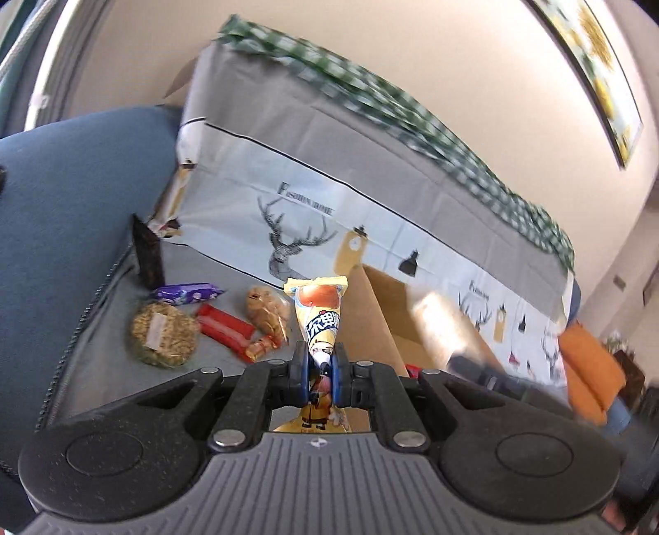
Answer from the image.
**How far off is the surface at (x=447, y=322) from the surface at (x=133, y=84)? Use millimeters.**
929 mm

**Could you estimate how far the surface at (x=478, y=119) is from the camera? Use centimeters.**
83.8 cm

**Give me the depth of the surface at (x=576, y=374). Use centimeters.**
98.8 cm

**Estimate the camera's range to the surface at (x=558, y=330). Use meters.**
1.155 m

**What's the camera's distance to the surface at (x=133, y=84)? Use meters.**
0.606 m

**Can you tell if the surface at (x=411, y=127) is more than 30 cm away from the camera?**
yes

